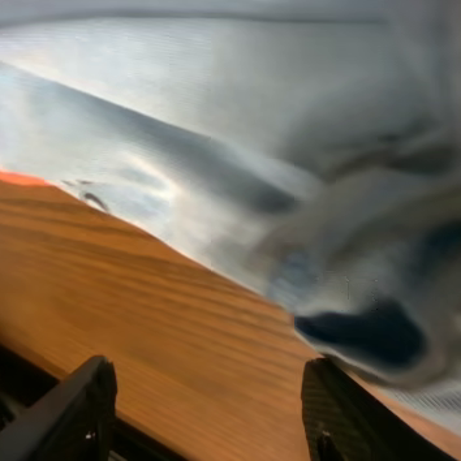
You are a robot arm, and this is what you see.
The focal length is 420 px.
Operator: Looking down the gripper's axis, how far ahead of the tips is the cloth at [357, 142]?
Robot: 1.6 cm
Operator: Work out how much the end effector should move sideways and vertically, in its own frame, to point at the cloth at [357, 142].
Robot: Right: 3.2 cm / up: 5.0 cm
